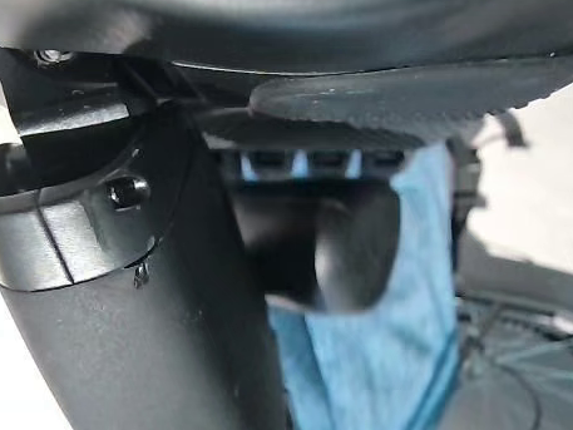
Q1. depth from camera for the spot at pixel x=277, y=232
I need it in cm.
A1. 8.7

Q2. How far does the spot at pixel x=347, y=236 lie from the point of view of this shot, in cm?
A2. 9.4

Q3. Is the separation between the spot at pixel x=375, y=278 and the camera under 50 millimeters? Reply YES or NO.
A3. NO

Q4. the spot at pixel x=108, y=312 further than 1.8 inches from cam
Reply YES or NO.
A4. YES

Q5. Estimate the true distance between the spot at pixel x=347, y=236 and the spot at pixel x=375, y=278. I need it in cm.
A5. 1.9

